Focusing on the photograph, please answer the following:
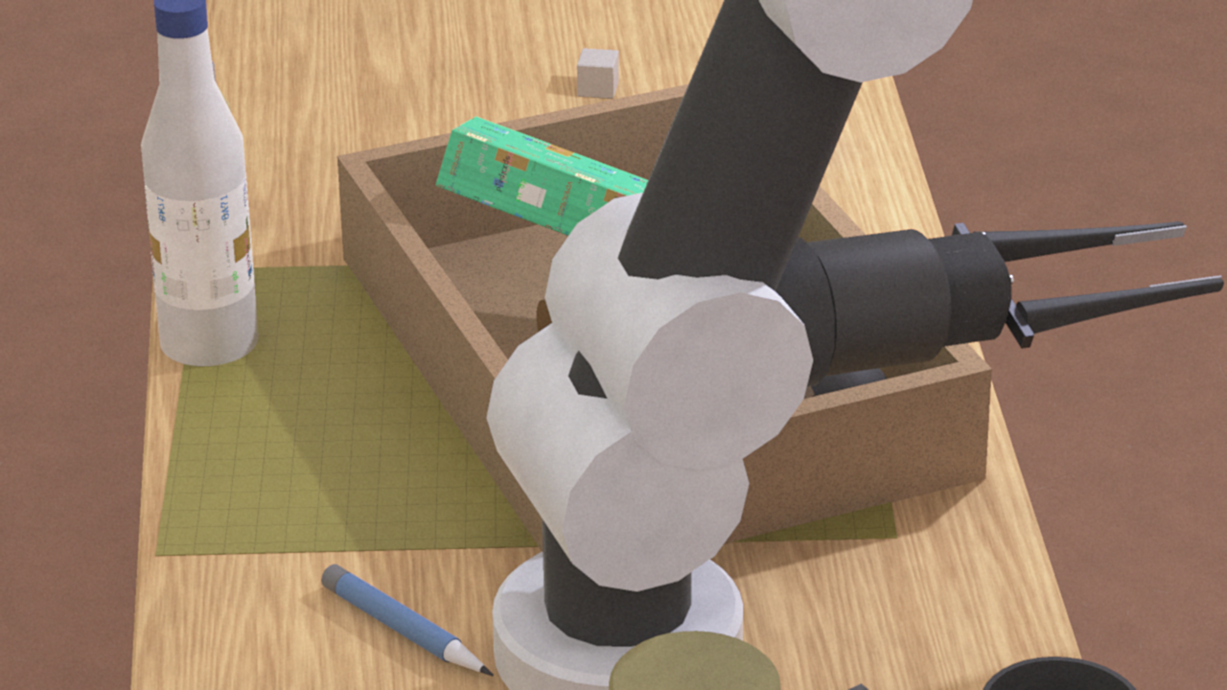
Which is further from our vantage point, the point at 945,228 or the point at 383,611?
the point at 945,228

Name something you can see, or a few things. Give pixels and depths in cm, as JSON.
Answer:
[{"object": "bottle", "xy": [196, 200], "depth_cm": 204.0}, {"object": "marker", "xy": [400, 618], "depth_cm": 186.5}]

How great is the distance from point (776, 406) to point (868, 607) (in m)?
0.20

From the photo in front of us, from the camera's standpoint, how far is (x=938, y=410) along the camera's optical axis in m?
1.95

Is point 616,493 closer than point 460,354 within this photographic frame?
Yes

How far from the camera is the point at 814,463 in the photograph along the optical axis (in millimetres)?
1936

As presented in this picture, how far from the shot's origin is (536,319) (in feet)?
7.01

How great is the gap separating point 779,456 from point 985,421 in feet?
0.42

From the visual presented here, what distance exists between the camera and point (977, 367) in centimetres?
195.3

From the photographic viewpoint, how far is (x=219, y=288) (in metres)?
2.08

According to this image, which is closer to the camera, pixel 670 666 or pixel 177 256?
pixel 670 666

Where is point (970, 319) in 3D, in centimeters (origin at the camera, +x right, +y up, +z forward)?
(18.4, 1.3, 179.5)

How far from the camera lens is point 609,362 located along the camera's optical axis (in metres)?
1.72

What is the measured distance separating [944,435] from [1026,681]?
30.1 cm

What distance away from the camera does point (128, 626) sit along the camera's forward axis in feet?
10.10

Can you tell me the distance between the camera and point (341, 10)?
8.215ft

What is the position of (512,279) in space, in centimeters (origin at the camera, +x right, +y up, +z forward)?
(-6.3, 4.1, 217.9)

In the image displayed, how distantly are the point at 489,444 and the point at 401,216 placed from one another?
7.36 inches
